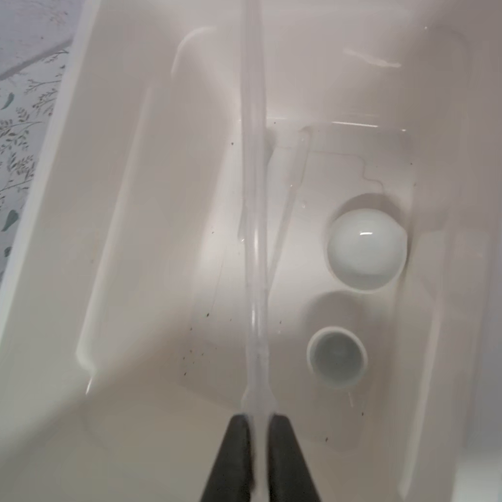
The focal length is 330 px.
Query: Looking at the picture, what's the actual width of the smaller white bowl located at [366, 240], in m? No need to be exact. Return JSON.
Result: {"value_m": 0.07}
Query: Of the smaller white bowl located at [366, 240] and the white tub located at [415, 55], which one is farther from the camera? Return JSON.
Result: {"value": "smaller white bowl"}
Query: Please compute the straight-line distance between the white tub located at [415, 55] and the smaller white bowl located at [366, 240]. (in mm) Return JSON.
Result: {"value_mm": 128}
